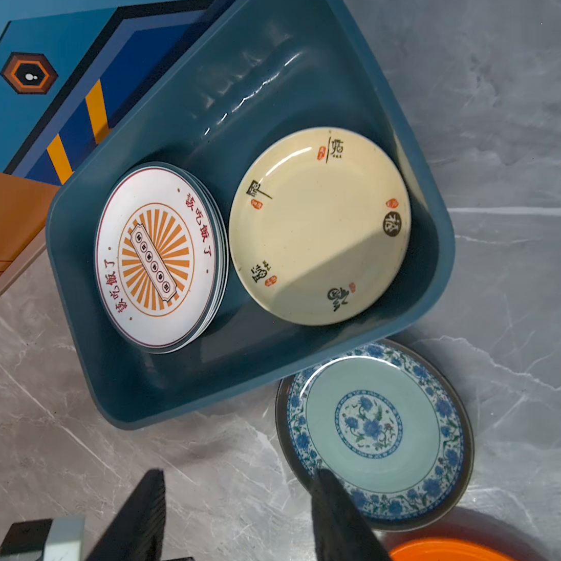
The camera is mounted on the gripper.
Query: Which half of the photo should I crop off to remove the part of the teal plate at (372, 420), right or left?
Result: right
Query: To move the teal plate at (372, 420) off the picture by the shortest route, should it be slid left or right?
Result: right
